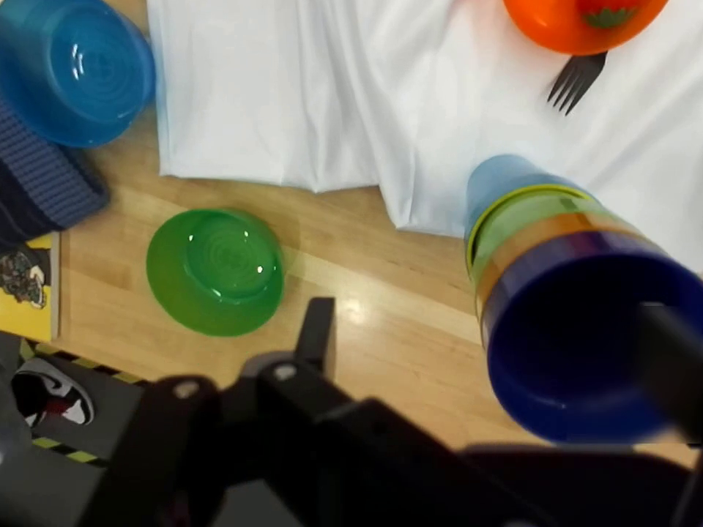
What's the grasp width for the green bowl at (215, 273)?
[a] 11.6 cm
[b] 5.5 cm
[a] 11.6 cm

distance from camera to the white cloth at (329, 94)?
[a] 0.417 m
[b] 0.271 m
[a] 0.417 m

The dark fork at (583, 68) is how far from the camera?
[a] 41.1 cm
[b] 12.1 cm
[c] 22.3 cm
[a] 41.1 cm

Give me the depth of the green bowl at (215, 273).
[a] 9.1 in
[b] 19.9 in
[b] 19.9 in

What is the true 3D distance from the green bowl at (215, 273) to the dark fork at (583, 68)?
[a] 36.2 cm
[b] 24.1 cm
[a] 36.2 cm

